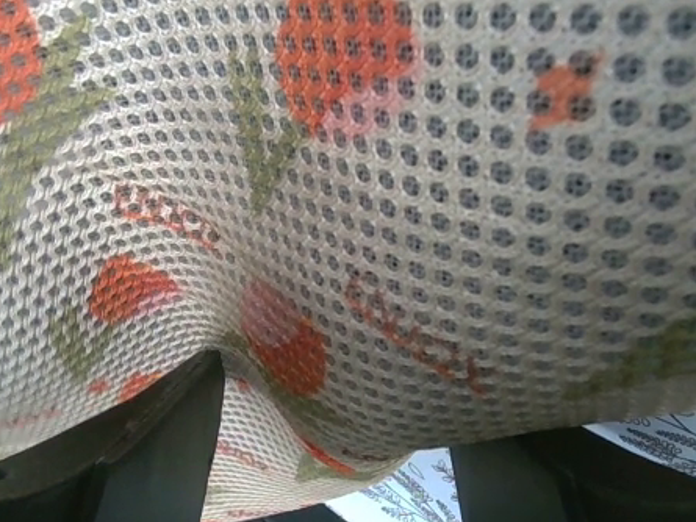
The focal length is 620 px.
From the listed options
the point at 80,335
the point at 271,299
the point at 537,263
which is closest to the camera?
the point at 537,263

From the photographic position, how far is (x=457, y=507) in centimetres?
19.6

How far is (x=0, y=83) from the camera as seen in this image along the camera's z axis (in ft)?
0.312

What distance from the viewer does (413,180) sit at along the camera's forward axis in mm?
68

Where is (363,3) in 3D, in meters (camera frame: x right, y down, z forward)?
(0.002, -0.025, 0.061)

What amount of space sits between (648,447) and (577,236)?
0.094 meters

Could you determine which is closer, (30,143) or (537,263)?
(537,263)

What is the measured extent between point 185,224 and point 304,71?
0.044 meters

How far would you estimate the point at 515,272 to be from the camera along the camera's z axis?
68 millimetres

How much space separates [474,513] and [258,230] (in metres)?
0.068

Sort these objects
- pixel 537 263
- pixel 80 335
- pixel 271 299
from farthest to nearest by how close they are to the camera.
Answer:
pixel 80 335 > pixel 271 299 > pixel 537 263

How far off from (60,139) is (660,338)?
0.092 m

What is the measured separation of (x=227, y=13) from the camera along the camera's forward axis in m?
0.074

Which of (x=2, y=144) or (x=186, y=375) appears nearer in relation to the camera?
(x=2, y=144)

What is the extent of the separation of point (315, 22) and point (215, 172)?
0.032 metres

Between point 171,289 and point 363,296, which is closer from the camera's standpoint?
point 363,296

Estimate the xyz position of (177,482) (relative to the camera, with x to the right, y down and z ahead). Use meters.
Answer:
(-0.030, 0.039, 0.106)

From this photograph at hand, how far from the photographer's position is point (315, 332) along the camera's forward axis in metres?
0.092

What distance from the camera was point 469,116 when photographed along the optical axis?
6.1cm

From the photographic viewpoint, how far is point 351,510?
0.810 feet

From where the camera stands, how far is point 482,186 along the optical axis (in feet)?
0.210

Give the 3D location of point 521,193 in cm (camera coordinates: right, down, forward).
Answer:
(1.7, -0.7, 6.2)

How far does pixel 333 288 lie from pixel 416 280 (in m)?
0.014
